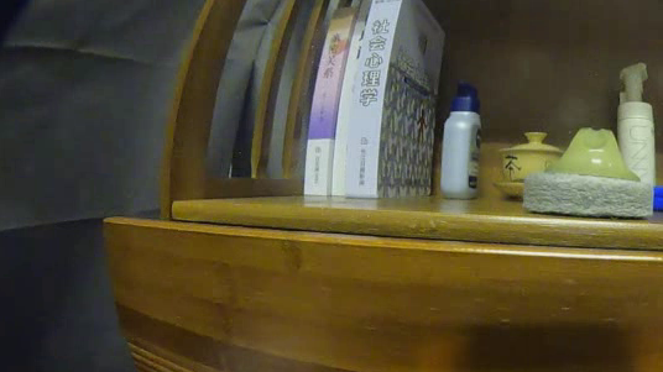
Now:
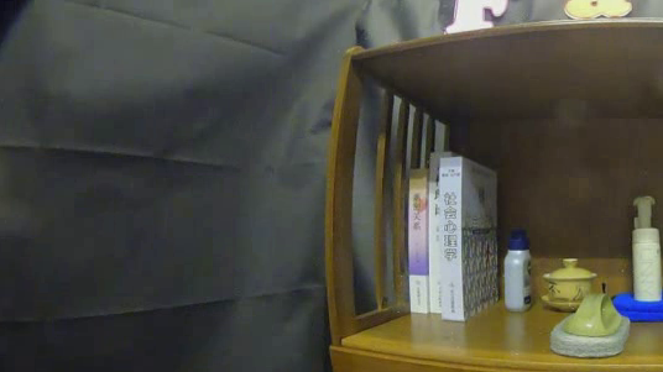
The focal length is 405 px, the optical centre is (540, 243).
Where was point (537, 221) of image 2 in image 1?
[488, 101]
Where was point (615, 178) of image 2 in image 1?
[591, 61]
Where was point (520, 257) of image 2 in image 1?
[466, 120]
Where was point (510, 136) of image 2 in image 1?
[465, 4]
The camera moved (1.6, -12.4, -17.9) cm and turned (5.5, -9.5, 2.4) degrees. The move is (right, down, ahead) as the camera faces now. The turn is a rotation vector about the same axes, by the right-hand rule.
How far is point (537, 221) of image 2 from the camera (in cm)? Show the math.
Same point in image 1: (488, 101)
Lens distortion: too large to triangulate
Depth by eye: about 70.6 cm
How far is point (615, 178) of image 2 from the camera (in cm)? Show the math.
Same point in image 1: (591, 61)
Lens distortion: too large to triangulate
Depth by eye: about 68.7 cm
